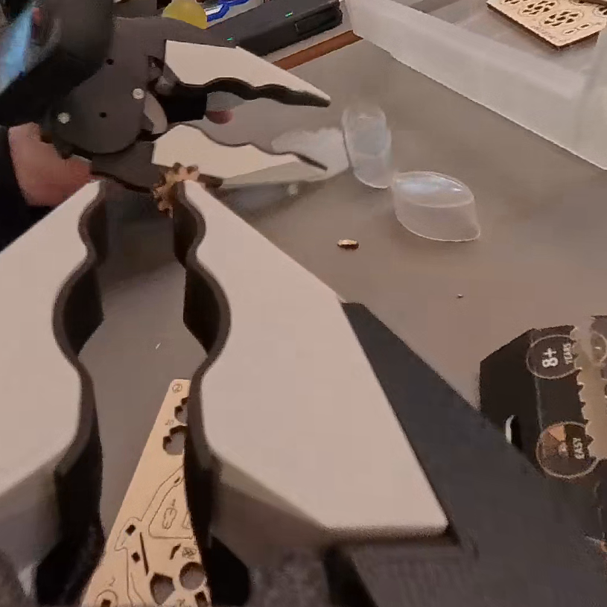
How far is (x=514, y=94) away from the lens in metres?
0.315

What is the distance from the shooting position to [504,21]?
1.392 feet

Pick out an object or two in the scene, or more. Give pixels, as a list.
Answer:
- small wooden gear (175, 178)

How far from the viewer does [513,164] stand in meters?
0.331

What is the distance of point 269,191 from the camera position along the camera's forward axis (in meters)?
0.370

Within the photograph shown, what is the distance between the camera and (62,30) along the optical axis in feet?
0.684

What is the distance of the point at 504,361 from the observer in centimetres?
24.1

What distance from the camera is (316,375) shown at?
0.283ft
